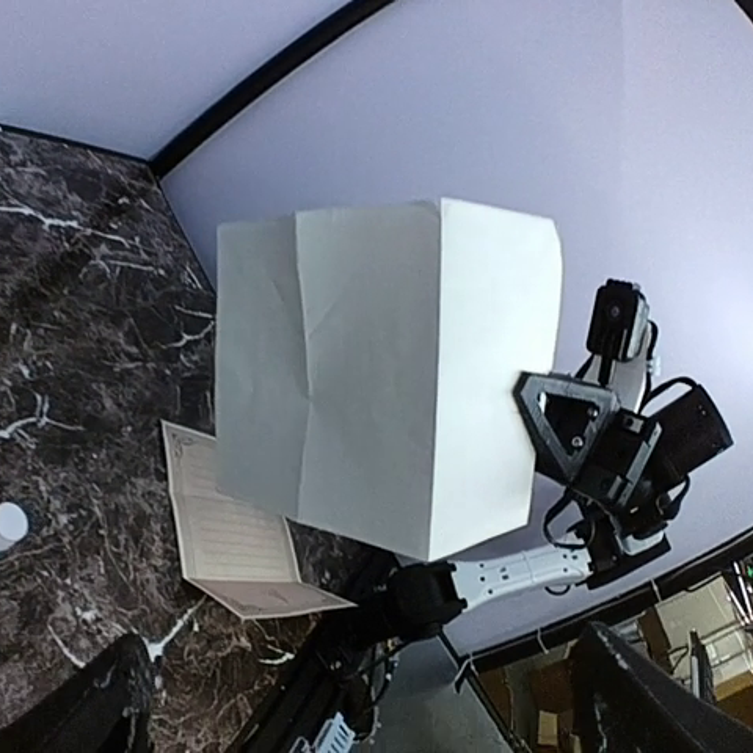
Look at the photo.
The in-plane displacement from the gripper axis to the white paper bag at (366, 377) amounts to 0.4 cm right and 2.7 cm down.
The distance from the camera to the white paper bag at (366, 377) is 28.3 cm.
